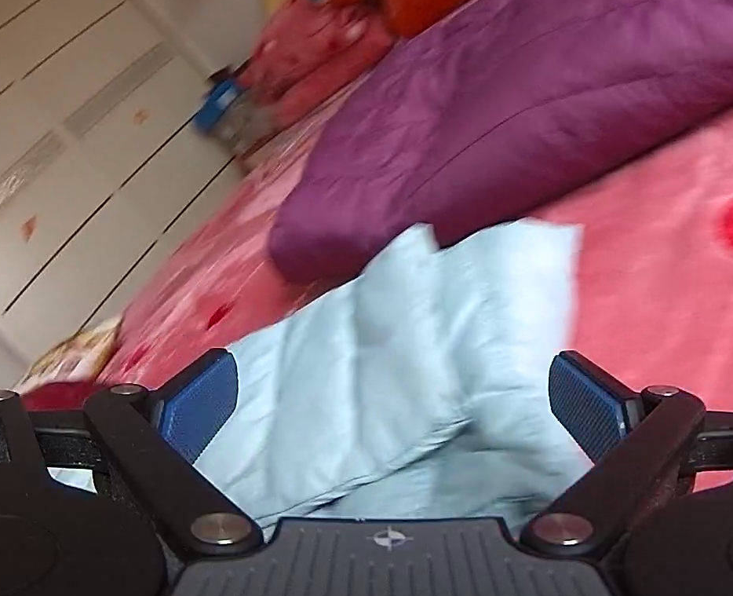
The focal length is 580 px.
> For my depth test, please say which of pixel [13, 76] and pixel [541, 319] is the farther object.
pixel [13, 76]
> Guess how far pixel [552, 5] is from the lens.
0.341 metres
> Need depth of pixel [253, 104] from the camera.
2.445 metres
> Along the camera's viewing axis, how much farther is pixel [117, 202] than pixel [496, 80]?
2.183 metres
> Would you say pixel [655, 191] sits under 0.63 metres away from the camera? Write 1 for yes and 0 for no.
1
